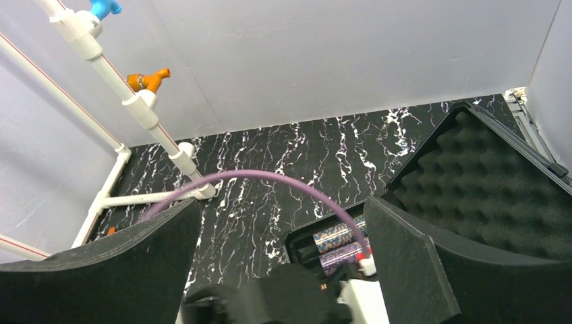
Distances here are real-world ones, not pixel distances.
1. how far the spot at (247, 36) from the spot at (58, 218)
70.1 centimeters
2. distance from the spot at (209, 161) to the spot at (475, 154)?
65.3 centimeters
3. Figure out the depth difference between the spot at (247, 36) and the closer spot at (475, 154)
23.6 centimeters
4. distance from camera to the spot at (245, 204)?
71.0 centimeters
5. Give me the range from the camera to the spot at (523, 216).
36.4 centimeters
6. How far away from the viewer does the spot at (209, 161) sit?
84.4 centimeters
